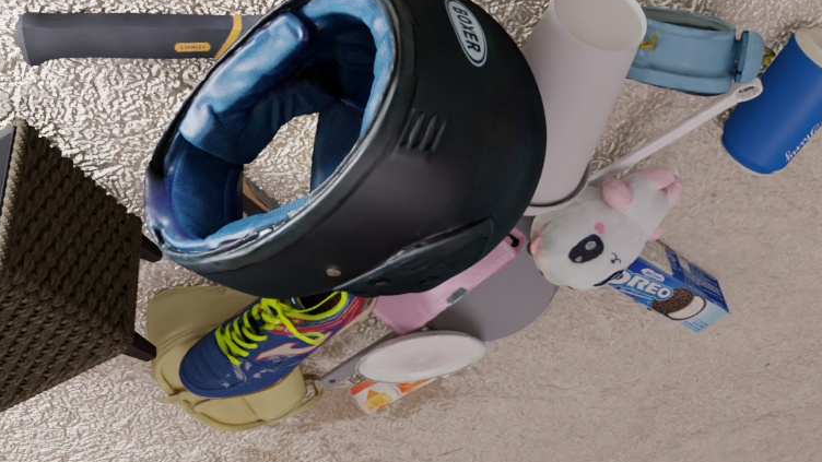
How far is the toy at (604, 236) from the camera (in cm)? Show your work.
Endpoints: (538, 268), (681, 183)
Real span ≈ 18.1 cm
Span in pixels = √((681 - 538)² + (268 - 183)²) = 166 px
Focal length ≈ 1000 px
Depth = focal length · real span / span in pixels = 1000 · 18.1 / 166 = 109.0 cm
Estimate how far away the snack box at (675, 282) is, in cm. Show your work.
Endpoints: (633, 262), (727, 314)
Real span ≈ 13.3 cm
Span in pixels = √((727 - 633)² + (314 - 262)²) = 107 px
Depth = focal length · real span / span in pixels = 1000 · 13.3 / 107 = 124.3 cm
